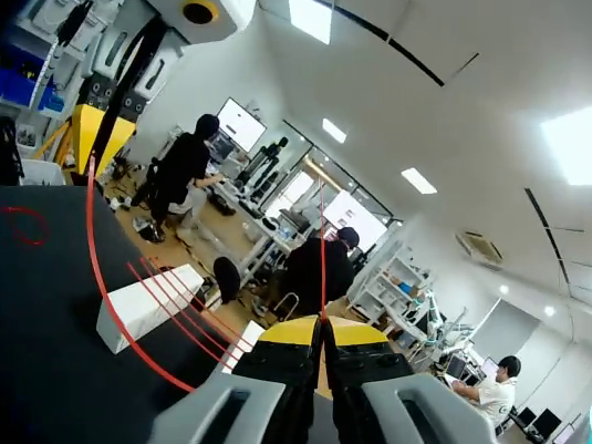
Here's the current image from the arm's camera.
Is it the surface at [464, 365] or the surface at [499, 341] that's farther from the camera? The surface at [499, 341].
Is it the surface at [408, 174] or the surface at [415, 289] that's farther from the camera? The surface at [415, 289].
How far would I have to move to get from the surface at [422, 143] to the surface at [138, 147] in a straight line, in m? 3.66 m.
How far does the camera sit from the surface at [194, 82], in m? 2.47 m.
